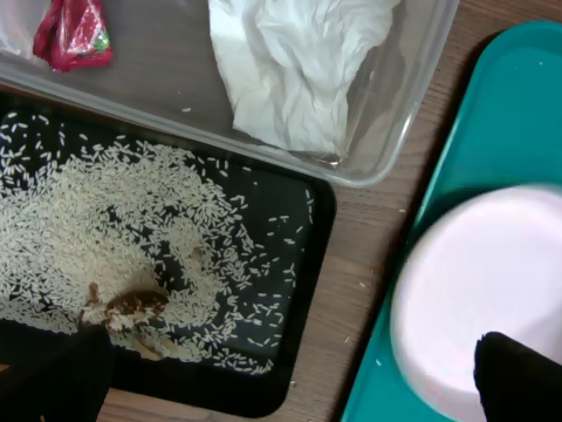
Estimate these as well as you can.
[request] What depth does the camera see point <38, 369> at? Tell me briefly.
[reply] Roughly 71 millimetres from the viewpoint.
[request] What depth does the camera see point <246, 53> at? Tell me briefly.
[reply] Roughly 267 millimetres from the viewpoint.
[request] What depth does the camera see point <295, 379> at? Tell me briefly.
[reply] Roughly 319 millimetres from the viewpoint.
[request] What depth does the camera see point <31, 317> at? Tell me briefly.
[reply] Roughly 312 millimetres from the viewpoint.
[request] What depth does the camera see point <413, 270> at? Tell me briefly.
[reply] Roughly 293 millimetres from the viewpoint.
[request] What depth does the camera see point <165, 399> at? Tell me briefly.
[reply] Roughly 320 millimetres from the viewpoint.
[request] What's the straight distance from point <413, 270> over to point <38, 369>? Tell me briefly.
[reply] Roughly 267 millimetres in a straight line.
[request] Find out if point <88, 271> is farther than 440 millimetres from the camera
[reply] No
